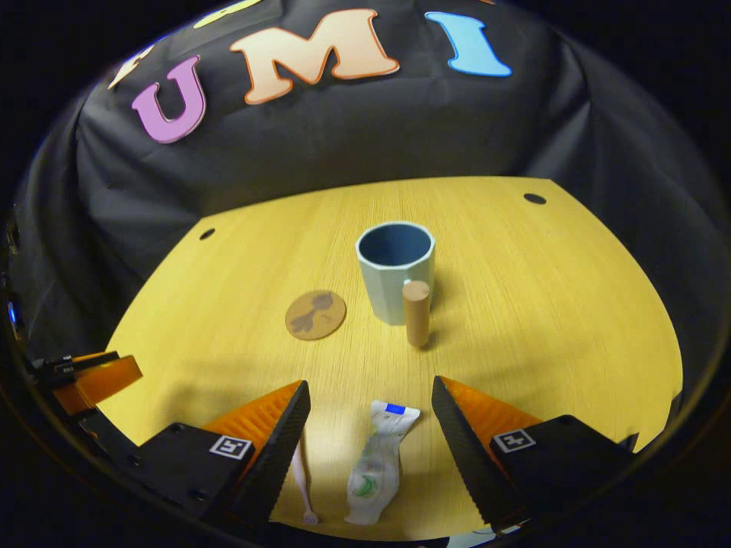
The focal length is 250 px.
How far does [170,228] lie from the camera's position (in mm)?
608

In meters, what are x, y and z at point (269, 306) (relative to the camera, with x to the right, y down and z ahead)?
(-0.136, 0.052, 0.328)

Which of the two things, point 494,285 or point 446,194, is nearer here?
point 494,285

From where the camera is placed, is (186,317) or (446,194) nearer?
(186,317)

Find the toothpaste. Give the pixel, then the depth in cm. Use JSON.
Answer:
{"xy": [377, 465], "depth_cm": 14.8}

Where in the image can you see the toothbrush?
(301, 479)

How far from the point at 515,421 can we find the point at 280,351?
25.7cm

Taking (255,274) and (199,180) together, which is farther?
(199,180)

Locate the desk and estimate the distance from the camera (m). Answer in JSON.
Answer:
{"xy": [528, 320], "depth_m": 0.236}

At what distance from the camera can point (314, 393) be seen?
0.722 feet

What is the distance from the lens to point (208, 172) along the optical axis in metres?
0.518

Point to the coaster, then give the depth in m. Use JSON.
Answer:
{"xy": [315, 314], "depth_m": 0.300}

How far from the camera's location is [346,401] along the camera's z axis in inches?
8.26

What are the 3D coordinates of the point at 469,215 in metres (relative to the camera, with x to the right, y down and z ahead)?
(0.199, -0.128, 0.428)

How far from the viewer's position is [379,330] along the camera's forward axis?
0.271m

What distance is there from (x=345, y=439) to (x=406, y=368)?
0.337ft

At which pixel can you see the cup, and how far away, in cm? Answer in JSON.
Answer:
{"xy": [395, 267], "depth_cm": 20.4}

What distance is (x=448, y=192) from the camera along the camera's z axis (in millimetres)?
521

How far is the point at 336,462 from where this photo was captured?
158 millimetres

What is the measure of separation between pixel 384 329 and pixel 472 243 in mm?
217

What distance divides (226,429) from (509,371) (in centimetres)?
24.4

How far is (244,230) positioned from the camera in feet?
1.784
